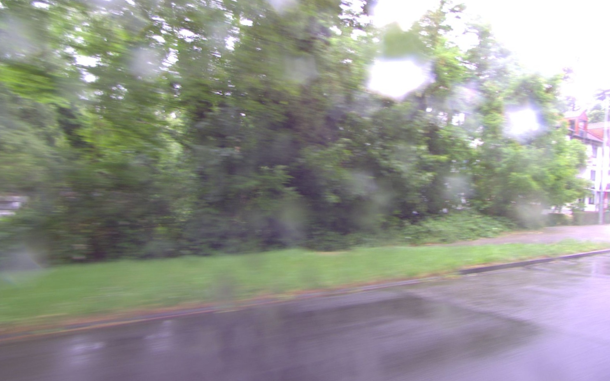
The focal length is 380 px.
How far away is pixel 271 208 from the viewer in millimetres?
13630

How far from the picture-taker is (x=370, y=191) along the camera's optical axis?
14.8m

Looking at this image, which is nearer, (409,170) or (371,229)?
(409,170)

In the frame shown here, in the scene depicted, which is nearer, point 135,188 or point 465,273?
point 465,273

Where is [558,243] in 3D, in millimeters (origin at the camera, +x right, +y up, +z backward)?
(7575, -1525, -11791)

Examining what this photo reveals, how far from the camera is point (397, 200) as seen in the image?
18302 millimetres

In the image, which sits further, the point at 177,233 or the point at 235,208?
the point at 235,208

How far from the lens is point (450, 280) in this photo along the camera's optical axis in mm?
8219

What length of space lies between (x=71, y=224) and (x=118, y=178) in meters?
2.18

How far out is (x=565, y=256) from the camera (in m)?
11.1

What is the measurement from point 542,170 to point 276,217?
13094 millimetres

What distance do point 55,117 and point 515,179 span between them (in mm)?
37585

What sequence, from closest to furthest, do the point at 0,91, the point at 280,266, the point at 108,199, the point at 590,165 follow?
1. the point at 280,266
2. the point at 108,199
3. the point at 0,91
4. the point at 590,165

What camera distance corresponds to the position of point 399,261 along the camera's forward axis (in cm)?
793

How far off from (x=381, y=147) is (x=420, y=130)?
335 cm

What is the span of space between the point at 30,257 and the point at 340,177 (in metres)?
10.4

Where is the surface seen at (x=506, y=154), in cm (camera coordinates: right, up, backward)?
(926, 158, -1813)

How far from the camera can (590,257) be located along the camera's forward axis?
13.1 metres

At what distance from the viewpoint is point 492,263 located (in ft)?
30.1

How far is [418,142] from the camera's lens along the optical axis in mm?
18281

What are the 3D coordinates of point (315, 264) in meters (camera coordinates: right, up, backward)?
(0.19, -1.37, -7.37)

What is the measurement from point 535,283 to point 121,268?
7.52 m

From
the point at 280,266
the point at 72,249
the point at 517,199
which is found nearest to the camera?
the point at 280,266
